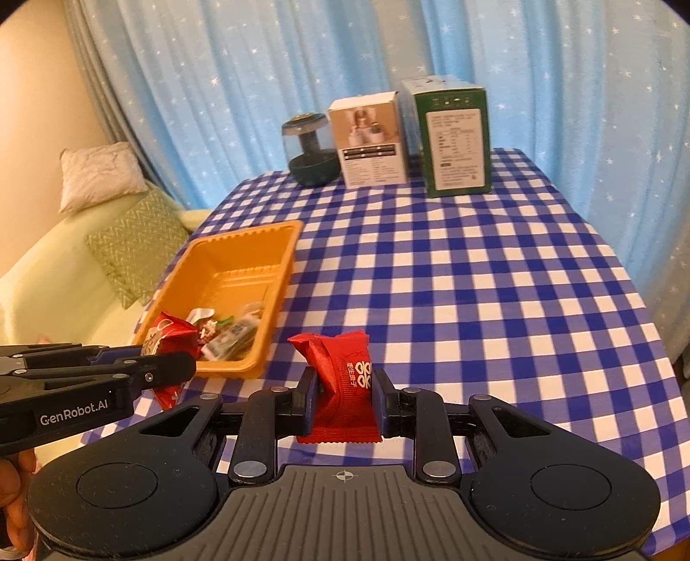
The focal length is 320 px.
1. Could you estimate how far the spot at pixel (440, 65) is from the camera? Answer in meters.
0.663 m
2. Could you estimate how far the spot at pixel (503, 205) is from the camera? Answer in meters.
0.509 m
3. Could you estimate how far the plain red snack packet at (345, 371) is from the camera? Answer in meters.
0.138 m
4. Could you estimate how far the spot at pixel (266, 27) is from the camera? Answer in meters.
0.695 m
5. Could you estimate how far the blue checked tablecloth at (453, 280) is from the camera? Answer in meters.
0.416 m
6. Could you estimate how far the spot at pixel (86, 260) is from the camera? Answer in meters.
1.052 m
7. camera to the spot at pixel (435, 200) distance pls
Answer in meters.
0.568 m
